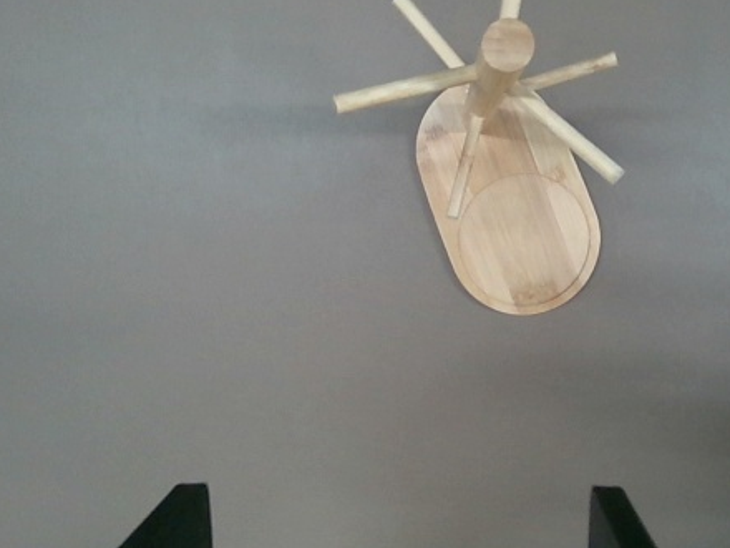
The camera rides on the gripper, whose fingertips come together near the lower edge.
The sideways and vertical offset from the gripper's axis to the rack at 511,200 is seventy-four millimetres to the right and ninety-seven millimetres up.
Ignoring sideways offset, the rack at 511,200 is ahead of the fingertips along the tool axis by four hundred twenty-four millimetres.
